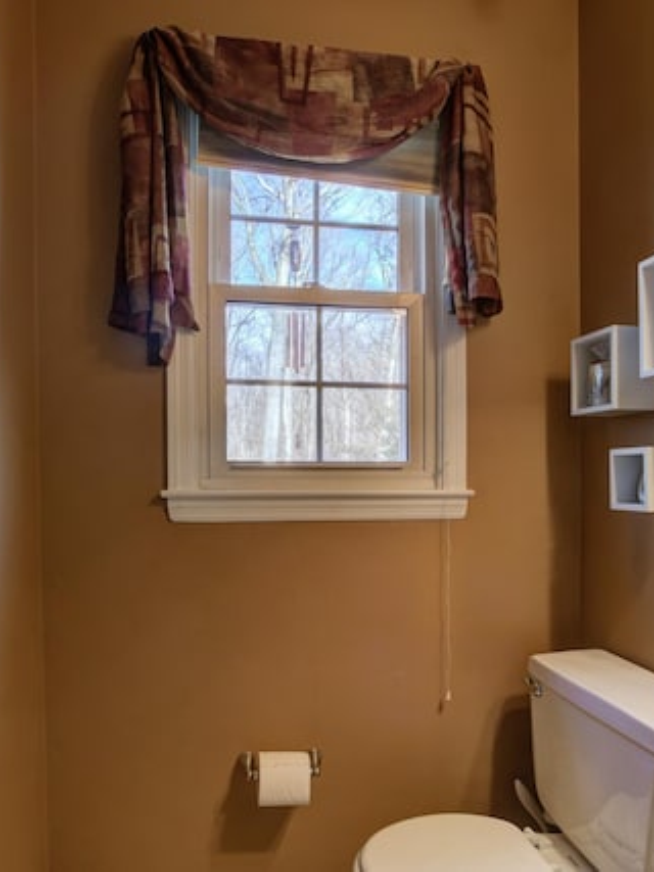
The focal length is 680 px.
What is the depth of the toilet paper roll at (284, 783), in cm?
157.1
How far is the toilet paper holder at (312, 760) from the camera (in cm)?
164.1
